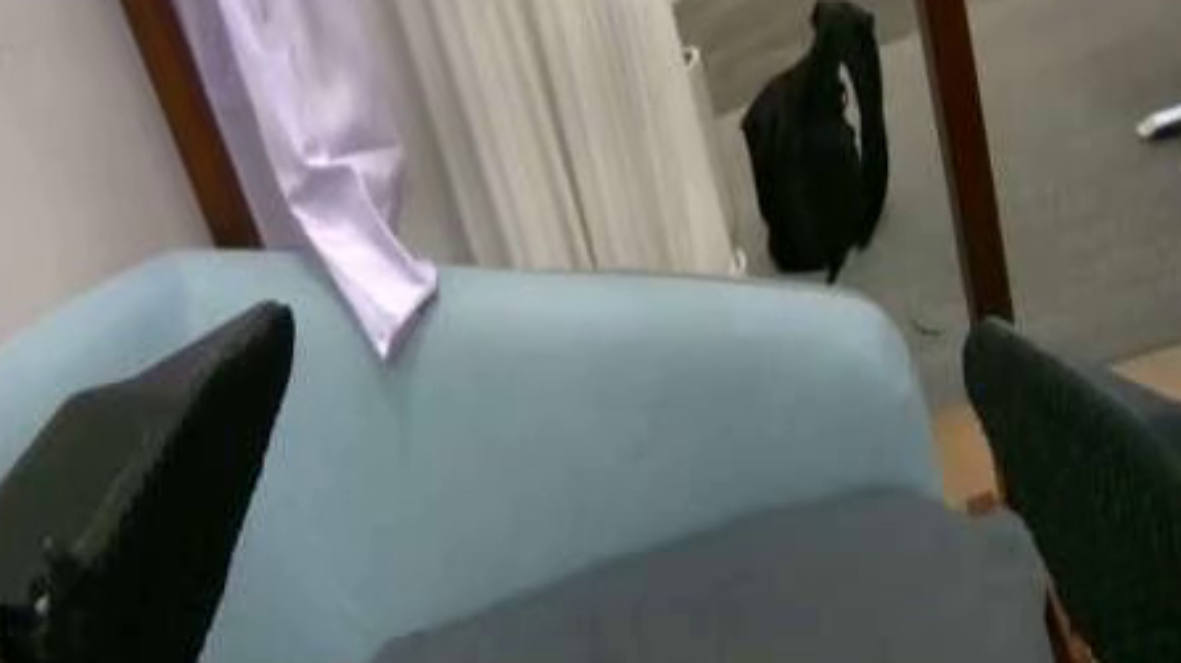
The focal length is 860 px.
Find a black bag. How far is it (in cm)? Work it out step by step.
Pixel: (817, 167)
Endpoints: (750, 147), (884, 136)
Apparent size = sqrt((884 - 750)^2 + (147 - 136)^2) = 134 px
True size: about 29.3 cm
Depth = focal length * true size / apparent size = 860 * 29.3 / 134 = 188.0 cm
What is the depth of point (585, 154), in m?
1.249
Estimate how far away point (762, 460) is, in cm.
68.0
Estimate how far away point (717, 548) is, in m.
0.708
